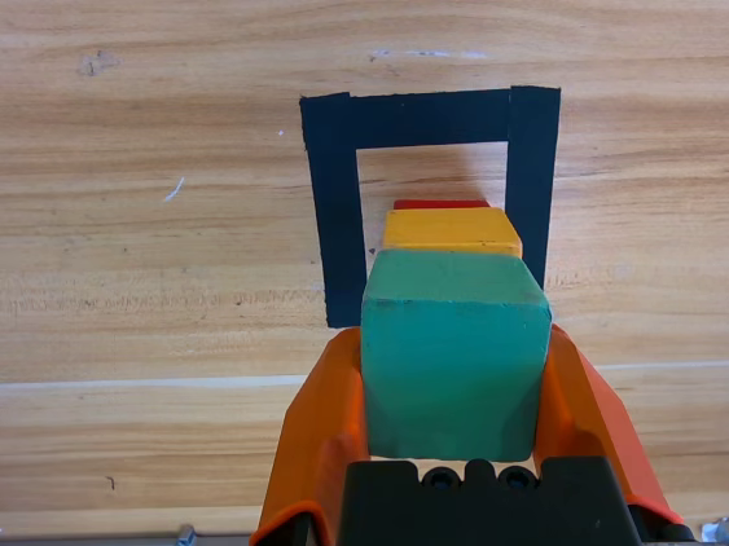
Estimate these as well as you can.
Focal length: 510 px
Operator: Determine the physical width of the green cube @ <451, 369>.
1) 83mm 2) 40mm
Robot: 2
